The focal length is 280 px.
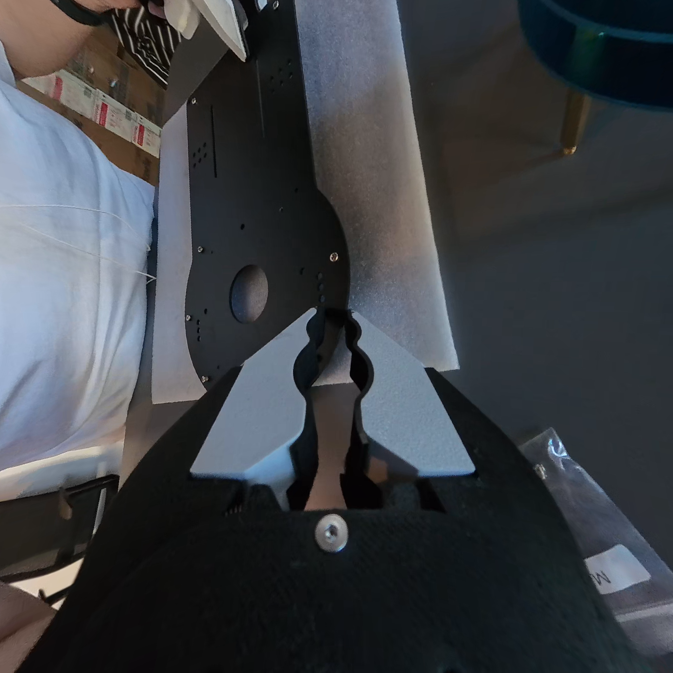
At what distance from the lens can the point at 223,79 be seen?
226 millimetres

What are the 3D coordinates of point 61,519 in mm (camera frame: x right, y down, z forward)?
(-1537, 1020, 1576)

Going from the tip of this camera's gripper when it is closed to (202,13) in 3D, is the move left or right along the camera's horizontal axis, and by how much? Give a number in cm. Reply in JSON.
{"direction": "left", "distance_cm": 9.2}

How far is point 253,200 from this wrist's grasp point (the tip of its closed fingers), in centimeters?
10.7

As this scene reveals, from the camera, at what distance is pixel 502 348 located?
0.117 m

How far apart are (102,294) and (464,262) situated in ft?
1.014

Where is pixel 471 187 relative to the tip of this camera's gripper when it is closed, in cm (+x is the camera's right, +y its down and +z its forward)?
(6.4, -5.6, -2.2)

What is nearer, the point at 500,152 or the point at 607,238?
the point at 607,238

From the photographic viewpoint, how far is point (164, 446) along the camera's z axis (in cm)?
7.0

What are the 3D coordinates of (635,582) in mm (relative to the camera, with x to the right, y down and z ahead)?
(93, 77, 88)

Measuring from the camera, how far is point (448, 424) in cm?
7.5

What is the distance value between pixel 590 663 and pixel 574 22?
117mm

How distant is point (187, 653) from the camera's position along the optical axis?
0.038m

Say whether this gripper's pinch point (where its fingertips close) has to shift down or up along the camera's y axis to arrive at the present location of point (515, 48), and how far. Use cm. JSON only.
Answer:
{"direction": "up", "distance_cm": 11.7}

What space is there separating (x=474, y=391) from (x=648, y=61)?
0.103 m

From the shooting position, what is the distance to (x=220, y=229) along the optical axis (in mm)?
215

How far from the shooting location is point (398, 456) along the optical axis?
0.219 ft

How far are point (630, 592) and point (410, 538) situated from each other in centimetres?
9.9

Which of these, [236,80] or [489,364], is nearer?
[489,364]

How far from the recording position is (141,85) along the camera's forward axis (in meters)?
2.208

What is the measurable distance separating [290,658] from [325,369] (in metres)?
0.129

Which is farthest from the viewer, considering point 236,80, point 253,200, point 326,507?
point 236,80

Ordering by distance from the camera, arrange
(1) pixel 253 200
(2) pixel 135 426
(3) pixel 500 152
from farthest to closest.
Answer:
(2) pixel 135 426 → (1) pixel 253 200 → (3) pixel 500 152

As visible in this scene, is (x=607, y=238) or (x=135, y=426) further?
(x=135, y=426)

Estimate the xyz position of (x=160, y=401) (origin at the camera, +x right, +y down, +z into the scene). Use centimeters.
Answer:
(-16.5, 6.1, 26.4)

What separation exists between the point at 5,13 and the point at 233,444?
496mm

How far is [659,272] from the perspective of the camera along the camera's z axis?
94mm
